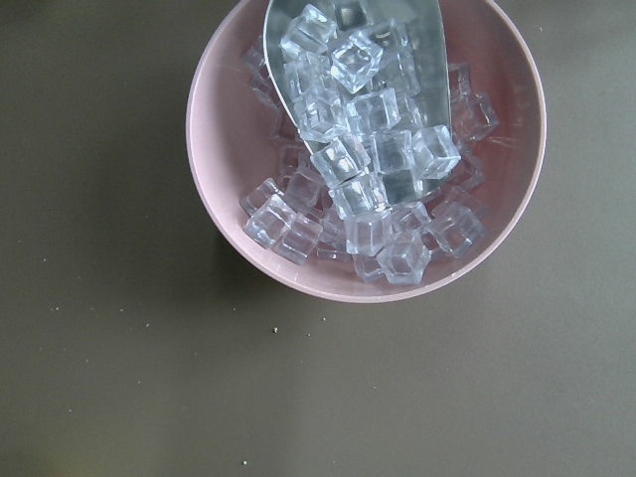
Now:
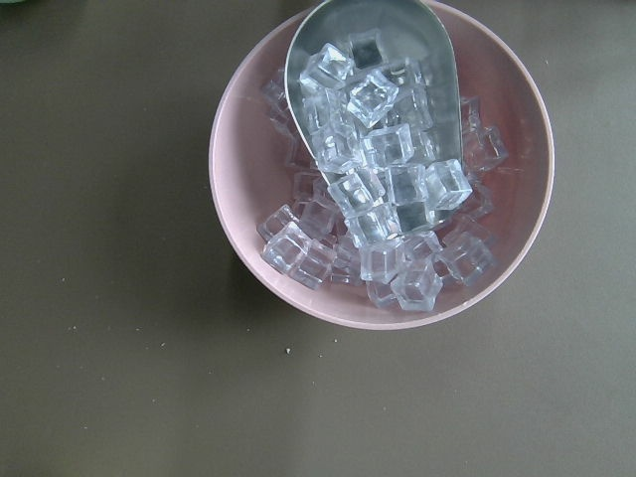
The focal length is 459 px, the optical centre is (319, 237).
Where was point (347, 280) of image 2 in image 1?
[334, 256]
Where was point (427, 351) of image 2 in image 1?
[418, 328]
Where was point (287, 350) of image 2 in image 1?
[274, 329]
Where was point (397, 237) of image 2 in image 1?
[384, 208]
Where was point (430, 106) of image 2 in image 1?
[417, 72]
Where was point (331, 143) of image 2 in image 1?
[313, 110]
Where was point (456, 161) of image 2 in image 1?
[444, 127]
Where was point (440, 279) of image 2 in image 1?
[429, 252]
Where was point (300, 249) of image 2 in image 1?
[284, 223]
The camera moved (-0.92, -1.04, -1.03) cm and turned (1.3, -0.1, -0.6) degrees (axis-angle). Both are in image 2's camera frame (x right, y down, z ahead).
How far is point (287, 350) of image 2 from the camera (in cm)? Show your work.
In image 1: (274, 329)
Lens distortion: small
Corrected for the turn = (274, 329) rotated by (-1.3, 0.1, 0.6) degrees = (274, 339)
Shift in x = 274 - 287 = -13 px
Pixels from centre = 274 - 319 = -45 px
Depth = (focal length × move right - pixels from centre × move ahead) / shift = (459 × (-0.92) - (-45) × (-1.03)) / (-13) = (-422.28 - 46.35) / (-13) = -468.63 / (-13) = 36.0 cm
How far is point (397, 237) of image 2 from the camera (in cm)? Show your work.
In image 1: (384, 208)
Lens distortion: small
Corrected for the turn = (384, 208) rotated by (-1.3, 0.1, 0.6) degrees = (385, 219)
Shift in y = 219 - 237 = -18 px
Pixels from centre = 219 - 237 = -18 px
Depth = (focal length × move down - pixels from centre × move ahead) / shift = (459 × (-1.04) - (-18) × (-1.03)) / (-18) = (-477.36 - 18.54) / (-18) = -495.9 / (-18) = 27.5 cm
